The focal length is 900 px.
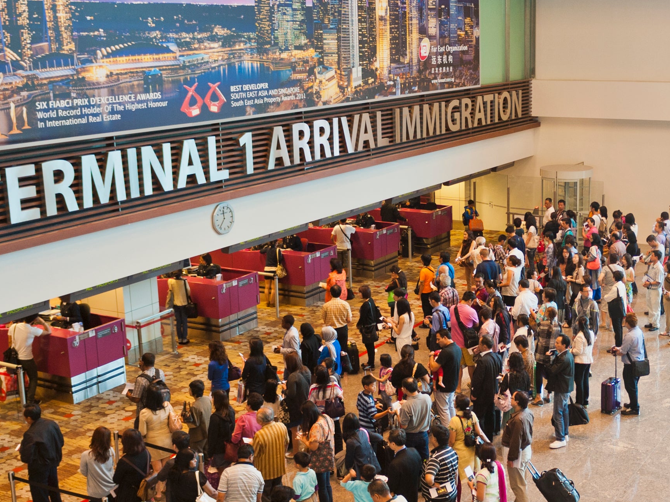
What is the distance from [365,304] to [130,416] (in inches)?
136

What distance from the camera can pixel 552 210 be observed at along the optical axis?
1737 centimetres

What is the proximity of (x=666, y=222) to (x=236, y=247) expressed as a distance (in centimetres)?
775

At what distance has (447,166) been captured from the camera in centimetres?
1817

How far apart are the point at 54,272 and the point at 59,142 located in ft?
4.76

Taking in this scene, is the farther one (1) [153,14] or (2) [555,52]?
(2) [555,52]

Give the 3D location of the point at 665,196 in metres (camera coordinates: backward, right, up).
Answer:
(-20.25, 7.74, 1.28)

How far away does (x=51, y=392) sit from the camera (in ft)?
43.6

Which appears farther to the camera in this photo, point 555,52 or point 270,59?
point 555,52

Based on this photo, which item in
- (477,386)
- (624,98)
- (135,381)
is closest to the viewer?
(477,386)

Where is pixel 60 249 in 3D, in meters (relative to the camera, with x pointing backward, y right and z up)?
(-10.72, -3.01, 0.01)

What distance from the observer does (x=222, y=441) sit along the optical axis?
909cm

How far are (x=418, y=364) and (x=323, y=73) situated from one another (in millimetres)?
5822

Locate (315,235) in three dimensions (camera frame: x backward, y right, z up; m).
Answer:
(-17.89, -0.33, 0.31)

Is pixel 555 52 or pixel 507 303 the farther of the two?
pixel 555 52

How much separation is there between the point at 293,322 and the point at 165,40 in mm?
3834

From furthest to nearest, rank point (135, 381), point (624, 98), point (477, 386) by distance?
point (624, 98), point (135, 381), point (477, 386)

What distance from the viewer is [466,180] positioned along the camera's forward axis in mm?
21107

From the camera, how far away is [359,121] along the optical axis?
15044mm

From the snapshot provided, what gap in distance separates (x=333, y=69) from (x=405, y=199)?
6.38m

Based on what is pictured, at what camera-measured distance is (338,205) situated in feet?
49.6

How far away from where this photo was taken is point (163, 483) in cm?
930

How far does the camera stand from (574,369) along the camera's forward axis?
10806 millimetres
